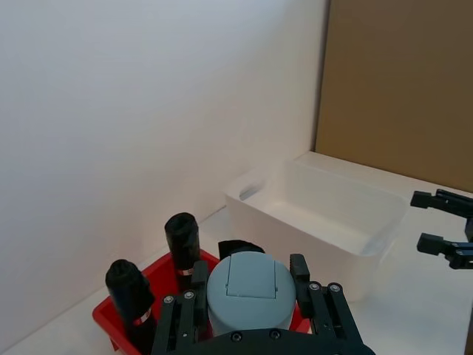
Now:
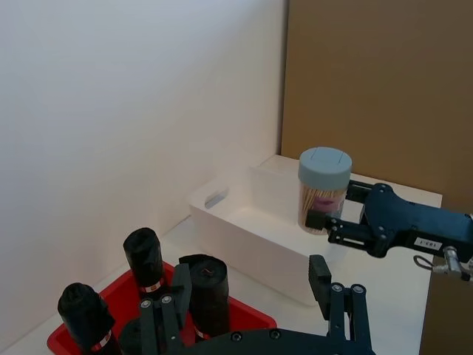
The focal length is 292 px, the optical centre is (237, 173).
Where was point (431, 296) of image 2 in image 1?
out of view
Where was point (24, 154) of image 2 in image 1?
[77, 138]
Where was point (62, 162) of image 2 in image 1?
[110, 147]
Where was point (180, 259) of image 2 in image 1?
[219, 243]
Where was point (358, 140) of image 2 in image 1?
[399, 137]
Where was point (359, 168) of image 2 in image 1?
[398, 168]
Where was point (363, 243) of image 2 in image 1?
moved
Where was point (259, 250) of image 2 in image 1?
[294, 242]
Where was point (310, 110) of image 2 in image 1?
[349, 106]
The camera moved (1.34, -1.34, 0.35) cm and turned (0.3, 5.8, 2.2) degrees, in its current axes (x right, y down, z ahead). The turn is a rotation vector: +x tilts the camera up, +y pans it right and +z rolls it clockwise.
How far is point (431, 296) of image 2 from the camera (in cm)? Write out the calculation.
Same point in image 1: out of view, so can't triangulate
Depth ~ 88.5 cm
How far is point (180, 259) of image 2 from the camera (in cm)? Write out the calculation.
Same point in image 1: (219, 243)
Lens distortion: small
With the camera's turn undone = (219, 243) rotated by (-0.3, -5.8, -2.2) degrees = (192, 247)
Disparity in x = 192 - 180 = 12 px
Pixels from centre = 192 - 237 = -45 px
Depth = (focal length * move right - pixels from centre * move ahead) / disparity = (292 * 1.34 - (-45) * 0.35) / 12 = (391.28 - (-15.75)) / 12 = 407.03 / 12 = 33.9 cm
